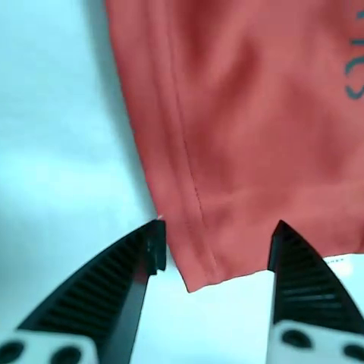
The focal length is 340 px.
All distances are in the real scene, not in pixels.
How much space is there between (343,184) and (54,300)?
0.411ft

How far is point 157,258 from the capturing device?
0.12m

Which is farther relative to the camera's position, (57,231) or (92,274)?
(57,231)

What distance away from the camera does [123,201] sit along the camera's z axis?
0.464 ft

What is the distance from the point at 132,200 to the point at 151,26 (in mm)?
67

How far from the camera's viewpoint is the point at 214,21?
105 mm

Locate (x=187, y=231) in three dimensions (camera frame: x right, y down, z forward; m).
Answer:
(0.002, 0.022, 0.159)

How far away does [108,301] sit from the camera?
9.0cm

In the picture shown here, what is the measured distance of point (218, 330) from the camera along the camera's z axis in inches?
8.40

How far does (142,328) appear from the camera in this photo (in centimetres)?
20.3

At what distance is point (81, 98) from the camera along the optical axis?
0.11 metres

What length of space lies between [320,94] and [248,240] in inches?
2.95

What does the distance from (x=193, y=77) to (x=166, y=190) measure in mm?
49

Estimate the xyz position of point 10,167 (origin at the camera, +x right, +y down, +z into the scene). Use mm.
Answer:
(-64, -5, 127)

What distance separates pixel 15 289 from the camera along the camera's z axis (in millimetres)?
170

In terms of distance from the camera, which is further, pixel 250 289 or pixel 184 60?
pixel 250 289
